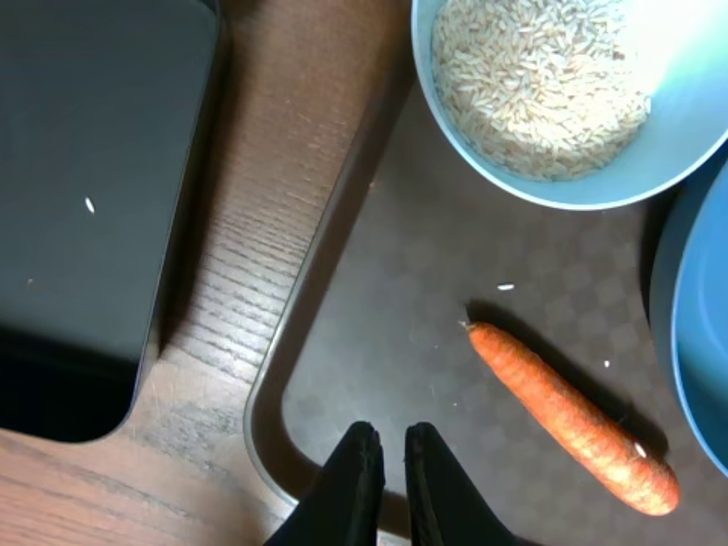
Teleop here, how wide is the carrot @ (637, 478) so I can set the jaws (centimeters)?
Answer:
2.2 cm
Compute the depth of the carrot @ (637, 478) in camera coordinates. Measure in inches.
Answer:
8.6 in
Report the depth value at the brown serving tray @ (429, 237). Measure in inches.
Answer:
8.5 in
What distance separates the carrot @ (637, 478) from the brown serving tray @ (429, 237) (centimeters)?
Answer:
14.2 cm
